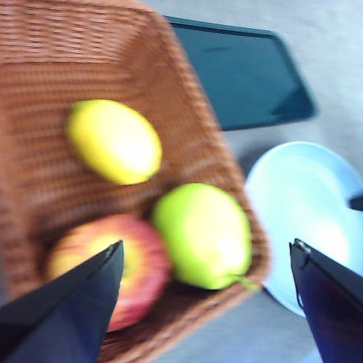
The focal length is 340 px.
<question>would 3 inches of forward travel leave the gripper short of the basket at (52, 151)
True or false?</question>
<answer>True</answer>
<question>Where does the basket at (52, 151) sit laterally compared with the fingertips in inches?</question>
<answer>Left 5.1 inches</answer>
